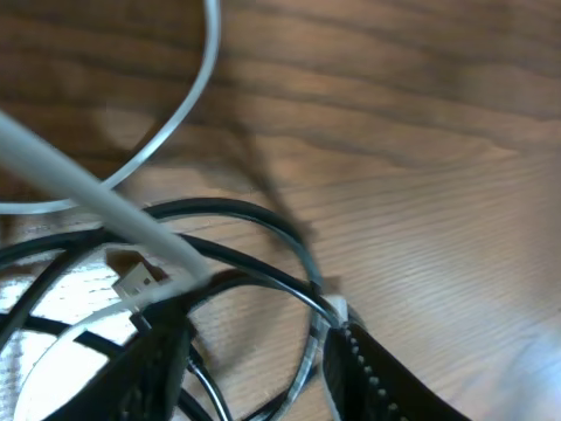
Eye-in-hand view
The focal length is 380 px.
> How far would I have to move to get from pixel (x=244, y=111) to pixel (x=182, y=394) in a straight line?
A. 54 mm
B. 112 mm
B. 112 mm
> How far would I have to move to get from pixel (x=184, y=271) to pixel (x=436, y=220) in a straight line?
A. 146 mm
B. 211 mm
A. 146 mm
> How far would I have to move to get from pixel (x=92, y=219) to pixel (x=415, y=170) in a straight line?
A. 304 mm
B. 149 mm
B. 149 mm
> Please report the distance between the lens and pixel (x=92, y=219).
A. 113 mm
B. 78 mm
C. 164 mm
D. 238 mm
A. 113 mm
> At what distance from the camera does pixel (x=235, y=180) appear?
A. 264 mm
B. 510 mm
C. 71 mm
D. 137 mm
D. 137 mm
